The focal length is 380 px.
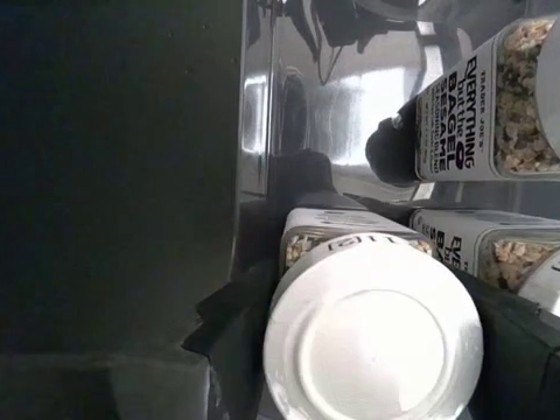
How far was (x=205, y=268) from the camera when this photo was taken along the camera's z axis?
18.5 cm

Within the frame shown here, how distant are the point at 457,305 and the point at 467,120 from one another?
67 mm

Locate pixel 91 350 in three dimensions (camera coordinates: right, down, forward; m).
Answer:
(-0.090, 0.068, 0.191)

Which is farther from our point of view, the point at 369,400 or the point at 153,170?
the point at 153,170

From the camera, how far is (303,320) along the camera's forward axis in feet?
0.229

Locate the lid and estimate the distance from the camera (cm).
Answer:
[338, 250], 7.5 cm

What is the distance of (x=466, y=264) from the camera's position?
10.8cm

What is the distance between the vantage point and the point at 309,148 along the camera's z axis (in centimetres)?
17.8

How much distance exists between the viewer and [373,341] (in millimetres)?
67

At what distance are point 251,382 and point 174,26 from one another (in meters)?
0.161

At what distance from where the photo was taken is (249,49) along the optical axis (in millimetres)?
177

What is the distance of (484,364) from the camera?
71 mm

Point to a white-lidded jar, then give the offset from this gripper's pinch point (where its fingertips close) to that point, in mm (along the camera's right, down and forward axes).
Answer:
(373, 343), offset (-5, 6, -40)

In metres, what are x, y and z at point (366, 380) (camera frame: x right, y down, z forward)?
(0.016, 0.032, 0.068)

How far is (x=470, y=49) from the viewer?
17.0 centimetres

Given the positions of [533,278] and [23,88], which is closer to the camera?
[533,278]

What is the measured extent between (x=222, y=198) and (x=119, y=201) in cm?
4.8

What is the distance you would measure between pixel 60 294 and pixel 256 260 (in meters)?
0.095
